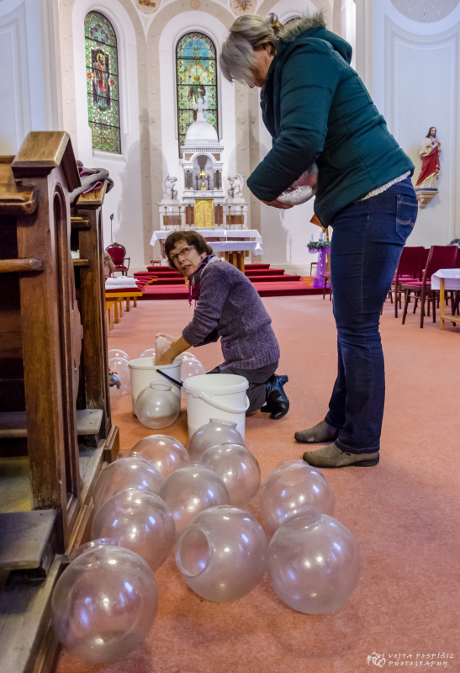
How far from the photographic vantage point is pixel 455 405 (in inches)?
108

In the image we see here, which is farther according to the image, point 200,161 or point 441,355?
point 200,161

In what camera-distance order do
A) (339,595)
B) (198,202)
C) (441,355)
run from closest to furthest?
(339,595) < (441,355) < (198,202)

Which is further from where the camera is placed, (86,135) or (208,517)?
(86,135)

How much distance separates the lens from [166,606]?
1.16 meters

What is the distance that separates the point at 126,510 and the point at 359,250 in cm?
105

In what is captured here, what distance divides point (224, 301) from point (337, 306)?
667 millimetres

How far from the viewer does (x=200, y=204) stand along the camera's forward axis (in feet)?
39.8

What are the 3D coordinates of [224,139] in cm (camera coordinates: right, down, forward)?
(-12, -458, 1350)

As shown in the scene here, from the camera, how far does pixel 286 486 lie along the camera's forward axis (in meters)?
1.38

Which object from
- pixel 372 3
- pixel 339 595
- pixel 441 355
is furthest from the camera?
pixel 372 3

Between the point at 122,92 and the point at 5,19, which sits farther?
the point at 122,92

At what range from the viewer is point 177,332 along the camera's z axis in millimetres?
5301

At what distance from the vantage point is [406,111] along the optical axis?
434 inches

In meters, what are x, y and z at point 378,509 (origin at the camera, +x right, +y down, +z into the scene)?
(0.41, 0.48, 1.61)

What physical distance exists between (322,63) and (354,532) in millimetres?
1310

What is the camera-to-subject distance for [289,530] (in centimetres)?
112

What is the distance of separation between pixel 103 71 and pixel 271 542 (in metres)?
13.2

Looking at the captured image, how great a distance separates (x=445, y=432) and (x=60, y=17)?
1206 cm

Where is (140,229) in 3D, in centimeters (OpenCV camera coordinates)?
(-200, -240, 1303)

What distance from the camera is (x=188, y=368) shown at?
278 cm

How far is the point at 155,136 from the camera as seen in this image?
13.1 metres

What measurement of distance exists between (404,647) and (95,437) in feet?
3.64
